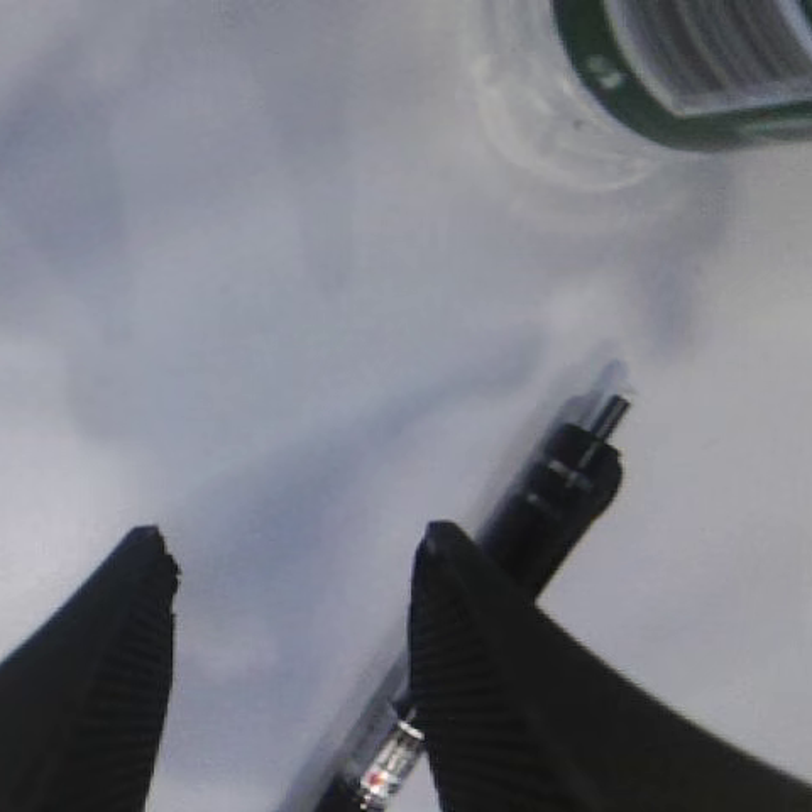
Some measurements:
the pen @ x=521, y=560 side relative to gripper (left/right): right
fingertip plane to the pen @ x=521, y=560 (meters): 0.034
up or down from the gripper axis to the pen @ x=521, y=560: down
